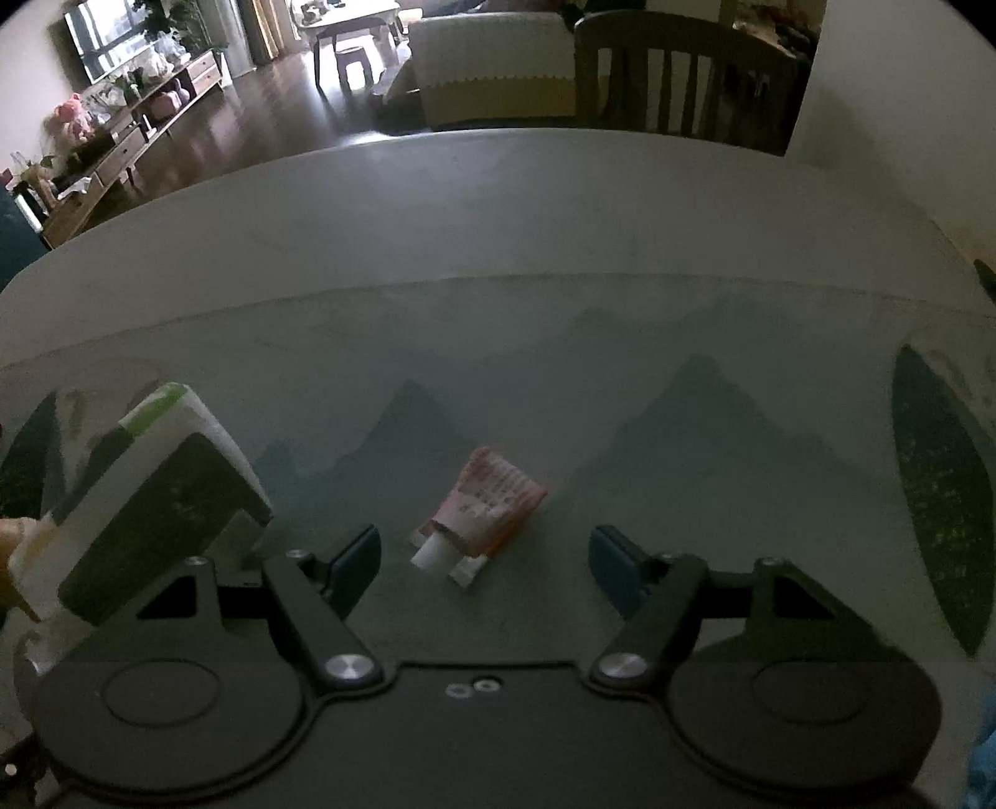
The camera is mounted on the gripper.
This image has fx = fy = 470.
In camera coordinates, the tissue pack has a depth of 12.9 cm.
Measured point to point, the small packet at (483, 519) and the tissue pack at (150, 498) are 11.7 cm apart.
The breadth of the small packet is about 2.5 cm.
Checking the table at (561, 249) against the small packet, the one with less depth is the small packet.
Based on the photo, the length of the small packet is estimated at 4.3 cm.
